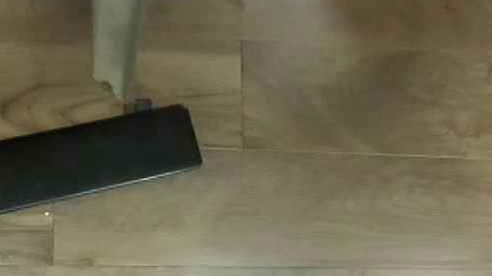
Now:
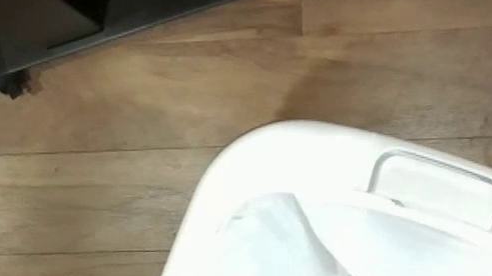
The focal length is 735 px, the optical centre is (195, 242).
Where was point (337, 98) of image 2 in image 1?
out of view
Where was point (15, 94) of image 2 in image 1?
out of view
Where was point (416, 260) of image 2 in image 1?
out of view
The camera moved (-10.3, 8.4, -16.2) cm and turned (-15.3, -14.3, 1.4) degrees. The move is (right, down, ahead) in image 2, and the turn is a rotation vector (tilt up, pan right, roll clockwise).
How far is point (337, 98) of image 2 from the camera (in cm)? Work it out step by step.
Match in image 1: out of view, so can't triangulate
Depth by eye ≈ 104.9 cm
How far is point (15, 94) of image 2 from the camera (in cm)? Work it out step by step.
Match in image 1: out of view, so can't triangulate
Depth by eye ≈ 104.9 cm
